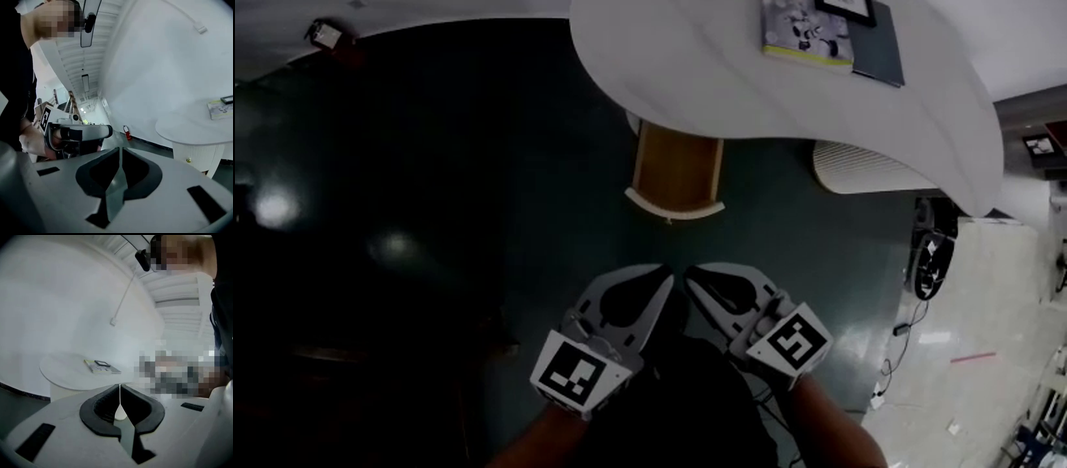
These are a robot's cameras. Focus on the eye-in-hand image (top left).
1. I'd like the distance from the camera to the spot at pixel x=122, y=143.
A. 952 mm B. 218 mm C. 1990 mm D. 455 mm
C
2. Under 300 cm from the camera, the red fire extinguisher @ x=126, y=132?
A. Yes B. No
A
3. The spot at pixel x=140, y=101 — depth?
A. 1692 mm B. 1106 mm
B
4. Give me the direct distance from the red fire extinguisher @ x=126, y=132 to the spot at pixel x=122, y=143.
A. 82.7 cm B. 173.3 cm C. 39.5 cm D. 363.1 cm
C
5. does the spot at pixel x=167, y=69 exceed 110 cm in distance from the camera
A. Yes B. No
B
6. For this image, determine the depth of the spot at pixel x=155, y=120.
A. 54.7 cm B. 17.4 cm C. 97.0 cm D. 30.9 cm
C
